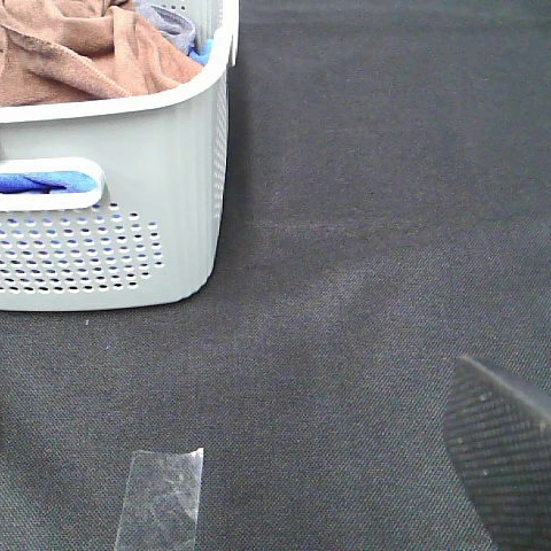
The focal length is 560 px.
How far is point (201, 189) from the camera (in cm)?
35.3
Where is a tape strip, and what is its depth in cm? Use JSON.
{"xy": [165, 497], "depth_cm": 34.1}
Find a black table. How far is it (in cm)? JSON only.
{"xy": [410, 172], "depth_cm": 52.2}
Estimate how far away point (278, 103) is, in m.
0.59
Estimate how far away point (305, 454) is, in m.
0.36
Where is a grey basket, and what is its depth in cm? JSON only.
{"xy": [55, 246], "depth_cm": 35.6}
